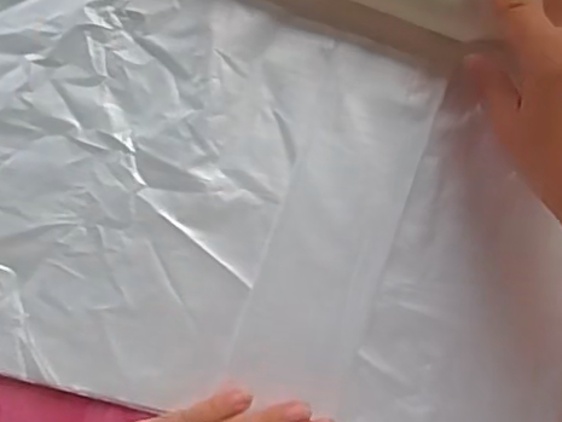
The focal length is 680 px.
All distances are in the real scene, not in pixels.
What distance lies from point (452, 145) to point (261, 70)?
0.111 meters

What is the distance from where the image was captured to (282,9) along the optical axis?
0.363 metres

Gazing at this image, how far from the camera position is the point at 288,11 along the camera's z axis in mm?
364

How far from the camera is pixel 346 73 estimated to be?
1.184 ft

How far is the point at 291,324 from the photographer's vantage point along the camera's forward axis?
35.3cm

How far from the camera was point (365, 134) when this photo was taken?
35.9 cm

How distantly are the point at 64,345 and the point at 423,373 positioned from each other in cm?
18.1

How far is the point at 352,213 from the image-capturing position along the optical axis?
0.357m

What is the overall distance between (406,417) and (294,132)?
159mm

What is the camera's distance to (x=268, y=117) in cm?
35.9

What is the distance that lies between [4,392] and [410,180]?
9.04 inches

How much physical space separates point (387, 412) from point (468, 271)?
0.276 ft

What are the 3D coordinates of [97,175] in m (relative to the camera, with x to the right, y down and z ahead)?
(-0.092, -0.019, 0.352)

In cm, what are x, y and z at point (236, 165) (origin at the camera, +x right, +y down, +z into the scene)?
(-2.2, -2.5, 35.6)

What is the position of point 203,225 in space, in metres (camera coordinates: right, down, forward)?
(-0.039, 0.007, 0.353)

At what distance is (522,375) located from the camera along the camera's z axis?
354mm

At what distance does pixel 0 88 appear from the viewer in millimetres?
352

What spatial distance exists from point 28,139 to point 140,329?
0.112 m
